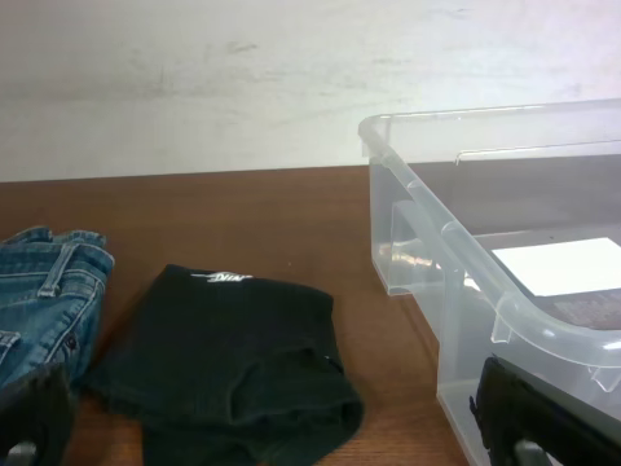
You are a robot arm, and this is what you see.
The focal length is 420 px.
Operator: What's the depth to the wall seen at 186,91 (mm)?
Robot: Around 572 mm.
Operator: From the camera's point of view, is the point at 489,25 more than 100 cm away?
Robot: No
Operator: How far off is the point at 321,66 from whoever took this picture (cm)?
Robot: I'd say 57.3 cm.
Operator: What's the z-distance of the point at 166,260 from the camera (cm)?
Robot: Its depth is about 43.3 cm.
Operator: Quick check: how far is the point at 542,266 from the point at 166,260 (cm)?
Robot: 37.3 cm or so.
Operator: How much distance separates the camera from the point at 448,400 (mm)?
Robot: That's 286 mm.
